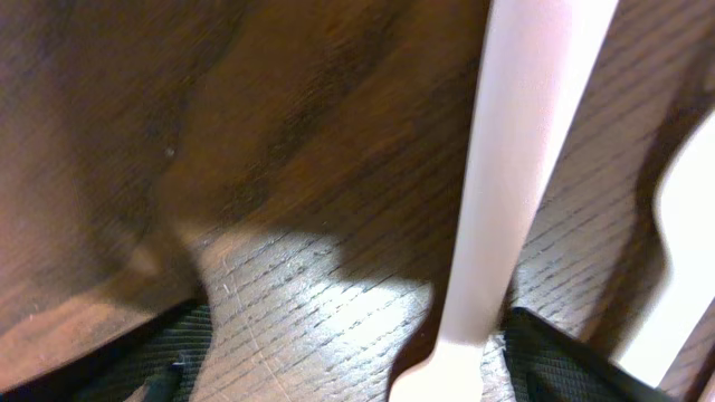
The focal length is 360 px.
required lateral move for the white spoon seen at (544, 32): right
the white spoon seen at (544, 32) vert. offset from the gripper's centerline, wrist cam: up by 7.2 cm
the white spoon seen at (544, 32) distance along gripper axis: 0.7 cm
